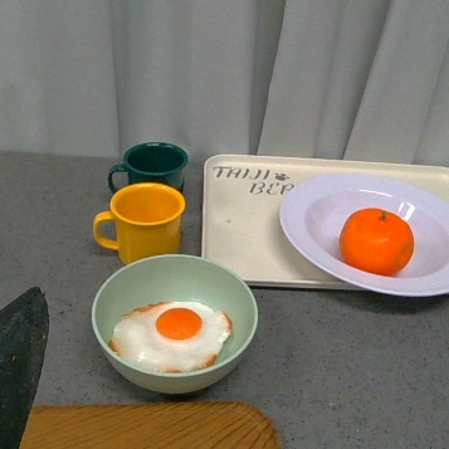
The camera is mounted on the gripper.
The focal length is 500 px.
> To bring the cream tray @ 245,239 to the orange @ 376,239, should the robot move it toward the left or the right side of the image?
Right
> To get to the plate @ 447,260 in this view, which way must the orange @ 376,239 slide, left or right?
Right
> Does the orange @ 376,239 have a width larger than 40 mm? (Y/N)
Y
